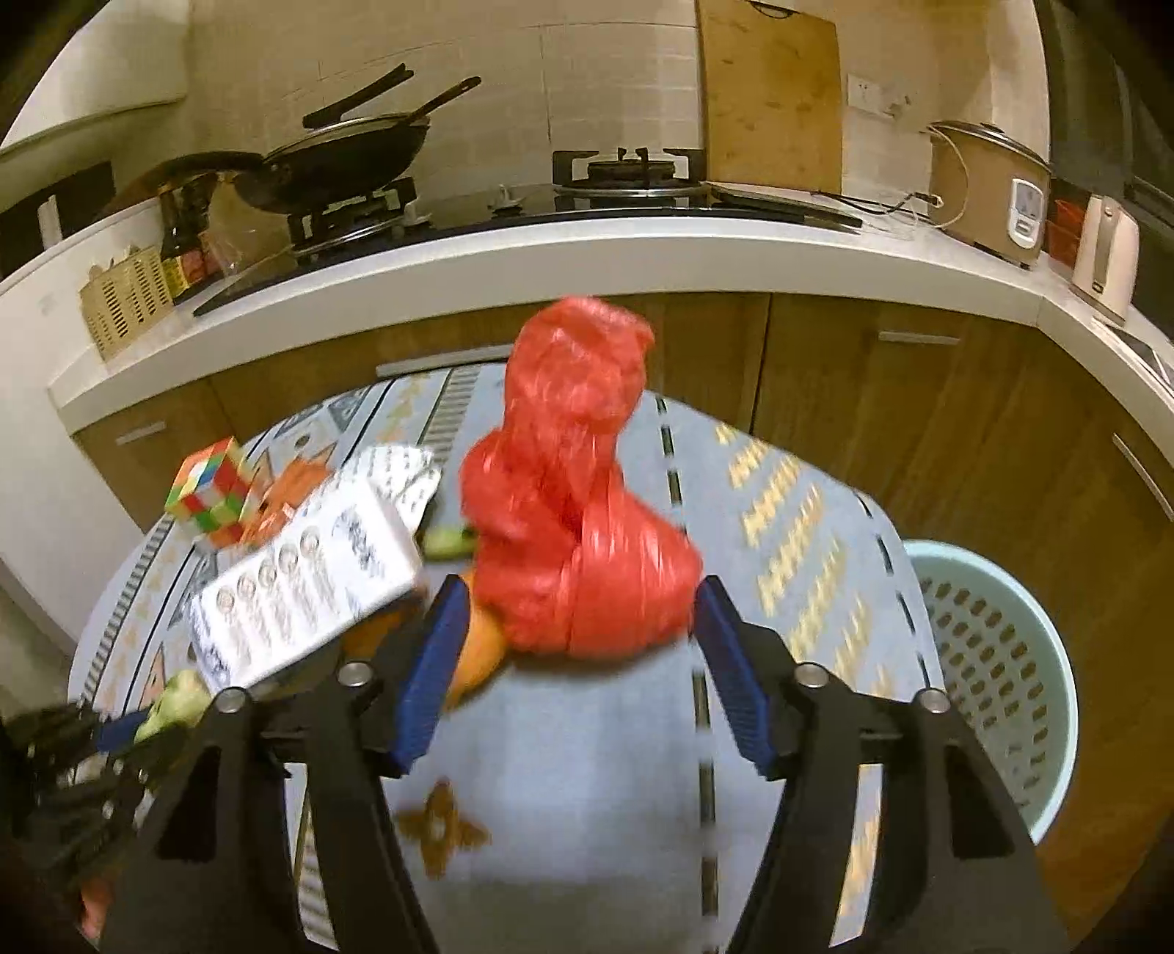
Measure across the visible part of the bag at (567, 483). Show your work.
Actual size ≈ 13.0 cm
Opposite edges: (532, 318), (605, 657)
Size in pixels = √((605 − 532)² + (657 − 318)²) = 347 px
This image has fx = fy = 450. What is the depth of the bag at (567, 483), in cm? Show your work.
Depth = focal length × actual size ÷ size in pixels = 450 × 13.0 ÷ 347 = 16.9 cm
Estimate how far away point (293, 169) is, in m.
0.363
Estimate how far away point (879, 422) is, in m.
0.474
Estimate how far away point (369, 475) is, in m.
0.227
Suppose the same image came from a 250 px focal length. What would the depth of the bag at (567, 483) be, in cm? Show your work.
Depth = focal length × actual size ÷ size in pixels = 250 × 13.0 ÷ 347 = 9.4 cm
